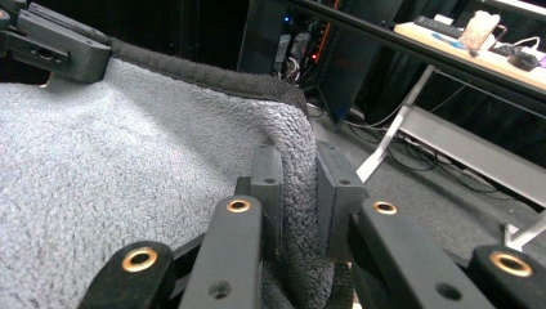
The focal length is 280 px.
Q: How much distance separates the camera from the spot at pixel 414,156? Answer in feet. Number only.
A: 5.6
Q: How much distance separates the camera from the spot at pixel 30,44? Answer in feet. Number only.
A: 0.5
Q: How much distance separates the camera from the spot at pixel 415,130? Answer in feet. Number only.
A: 4.6
Q: How much distance separates the camera from the spot at pixel 348,108? Answer in feet. Number only.
A: 4.7
Q: How much distance separates the camera from the spot at pixel 120,205? Answer in feet. Number only.
A: 0.3
Q: How much distance separates the camera from the spot at pixel 398,120? Answer in feet. Number only.
A: 4.6
Q: please estimate depth for the spot at pixel 290,233
Answer in feet. Number only.
A: 0.3
